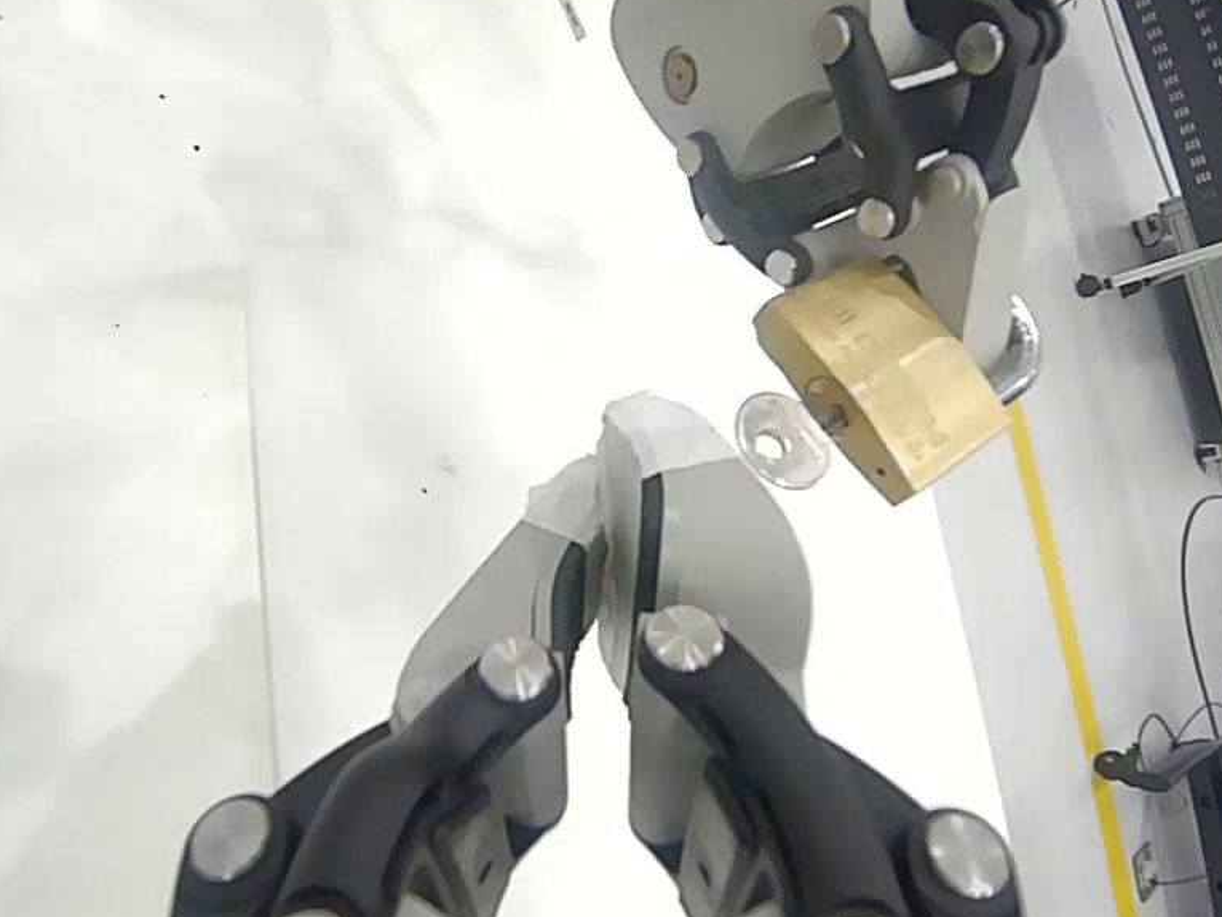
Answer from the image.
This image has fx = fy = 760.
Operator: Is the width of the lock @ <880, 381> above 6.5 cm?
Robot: No
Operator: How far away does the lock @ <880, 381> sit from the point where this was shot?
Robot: 14.5 cm
